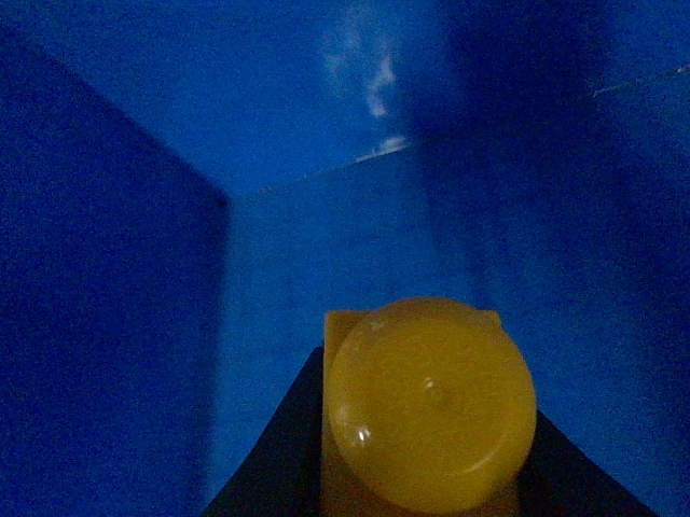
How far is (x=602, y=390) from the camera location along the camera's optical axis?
0.626ft

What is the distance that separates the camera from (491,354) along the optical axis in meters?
0.06

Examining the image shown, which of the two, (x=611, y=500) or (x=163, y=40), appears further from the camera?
(x=163, y=40)

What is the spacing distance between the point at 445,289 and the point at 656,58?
6.44 inches

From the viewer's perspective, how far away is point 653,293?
0.648 ft

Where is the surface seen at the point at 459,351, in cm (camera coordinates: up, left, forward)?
(-1.3, -1.6, 6.5)

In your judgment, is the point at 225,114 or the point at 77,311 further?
the point at 225,114

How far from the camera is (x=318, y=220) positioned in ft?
0.93

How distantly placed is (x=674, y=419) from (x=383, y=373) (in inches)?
6.97

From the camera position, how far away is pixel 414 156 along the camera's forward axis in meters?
0.26

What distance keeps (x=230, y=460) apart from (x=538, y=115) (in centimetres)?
25.6

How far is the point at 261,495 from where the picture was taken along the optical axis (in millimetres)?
60

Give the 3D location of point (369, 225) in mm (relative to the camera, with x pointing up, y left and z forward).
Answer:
(26, -10, 270)

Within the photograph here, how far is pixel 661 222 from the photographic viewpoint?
0.681ft

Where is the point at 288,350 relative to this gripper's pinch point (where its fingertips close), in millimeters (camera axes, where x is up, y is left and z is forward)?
(-25, 45, 150)

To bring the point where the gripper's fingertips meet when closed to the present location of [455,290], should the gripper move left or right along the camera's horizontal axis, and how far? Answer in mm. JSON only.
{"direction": "right", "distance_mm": 45}

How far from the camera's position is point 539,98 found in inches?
9.69

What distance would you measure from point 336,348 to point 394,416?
0.02m

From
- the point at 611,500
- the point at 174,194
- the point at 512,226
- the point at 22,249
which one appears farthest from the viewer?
the point at 174,194

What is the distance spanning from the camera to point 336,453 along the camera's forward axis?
0.07m

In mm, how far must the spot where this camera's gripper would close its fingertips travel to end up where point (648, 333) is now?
154

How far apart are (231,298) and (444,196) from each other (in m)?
0.15

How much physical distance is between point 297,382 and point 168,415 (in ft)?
0.62

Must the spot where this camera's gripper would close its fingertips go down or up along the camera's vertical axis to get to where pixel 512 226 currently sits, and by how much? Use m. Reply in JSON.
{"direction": "up", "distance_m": 0.045}

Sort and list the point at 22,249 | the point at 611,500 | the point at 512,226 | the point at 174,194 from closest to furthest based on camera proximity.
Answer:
the point at 611,500
the point at 22,249
the point at 512,226
the point at 174,194

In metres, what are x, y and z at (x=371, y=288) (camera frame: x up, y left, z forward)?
(-0.012, -0.011, 0.249)
